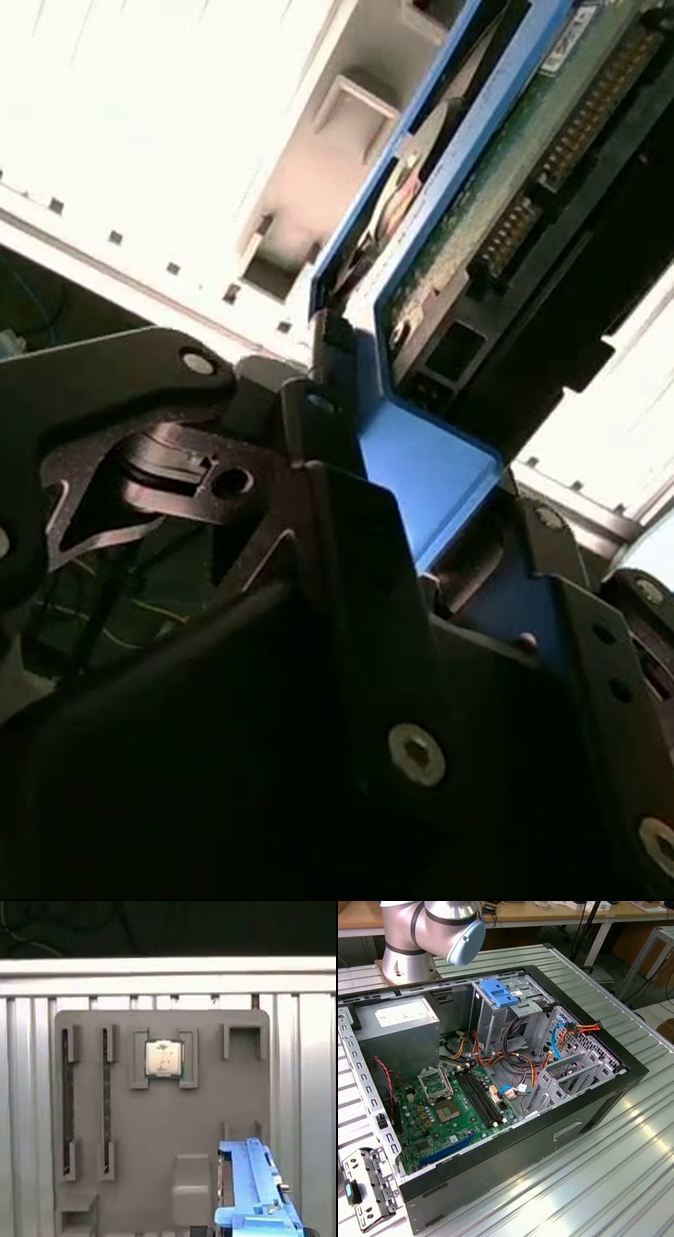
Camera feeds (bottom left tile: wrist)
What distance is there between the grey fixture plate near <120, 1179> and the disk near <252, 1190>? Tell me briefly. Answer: About 32.7 centimeters apart.
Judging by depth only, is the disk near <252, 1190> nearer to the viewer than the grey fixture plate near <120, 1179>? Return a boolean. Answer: true
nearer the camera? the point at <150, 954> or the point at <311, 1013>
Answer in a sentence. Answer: Pretty sure it's the point at <311, 1013>.
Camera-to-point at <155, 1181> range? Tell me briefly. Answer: About 47.7 centimeters from the camera.
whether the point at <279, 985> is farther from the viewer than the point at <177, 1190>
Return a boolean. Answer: true
